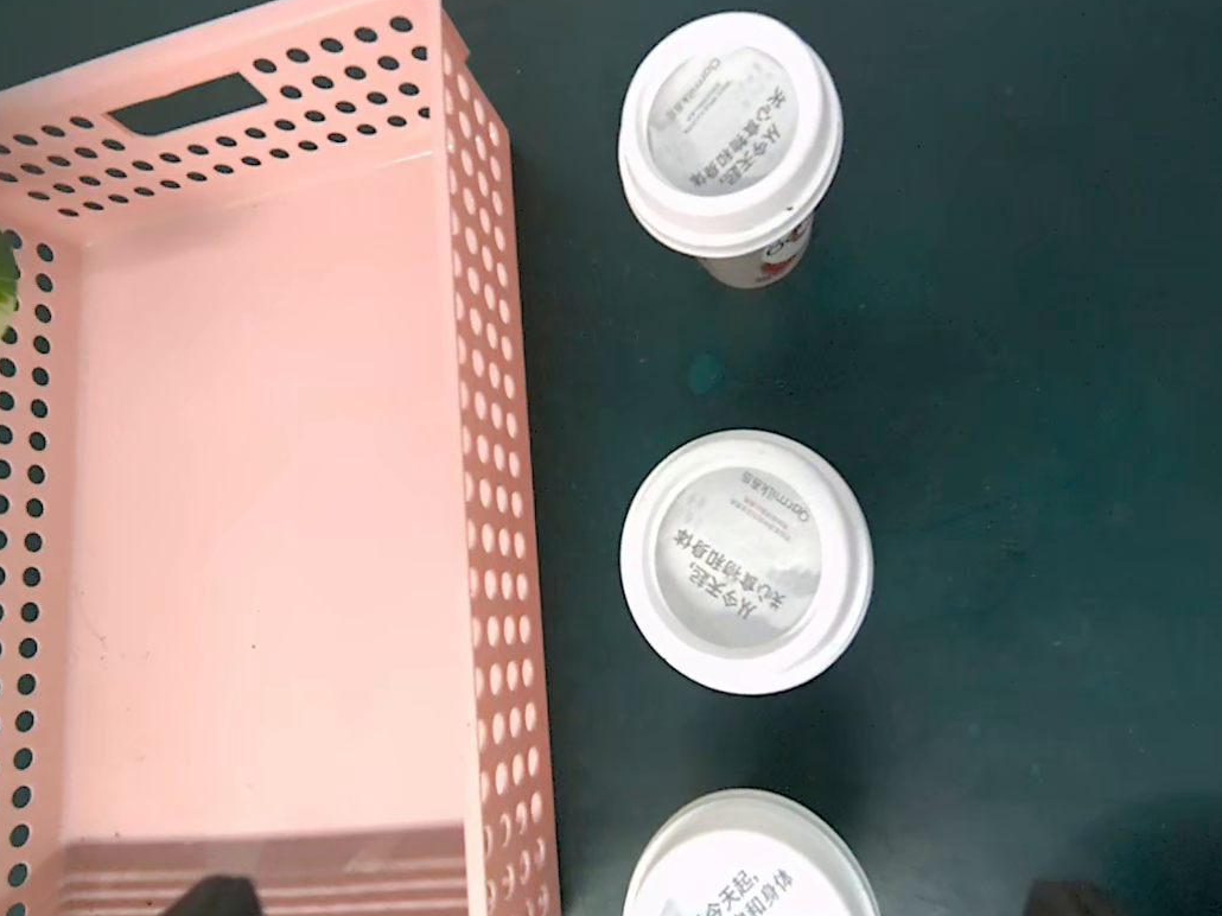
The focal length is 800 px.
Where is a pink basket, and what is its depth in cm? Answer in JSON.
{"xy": [193, 656], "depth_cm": 35.9}
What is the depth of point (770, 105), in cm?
25.2
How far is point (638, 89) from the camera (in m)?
0.261
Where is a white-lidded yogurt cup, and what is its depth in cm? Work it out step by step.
Pixel: (732, 132)
Edges: (624, 104), (829, 181)
Span in the image = sqrt((829 - 624)**2 + (181 - 104)**2) = 219 px
Physical span ~ 7.1 cm
Distance = focal length * physical span / span in the image = 800 * 7.1 / 219 = 25.9 cm
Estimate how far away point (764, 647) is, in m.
0.229
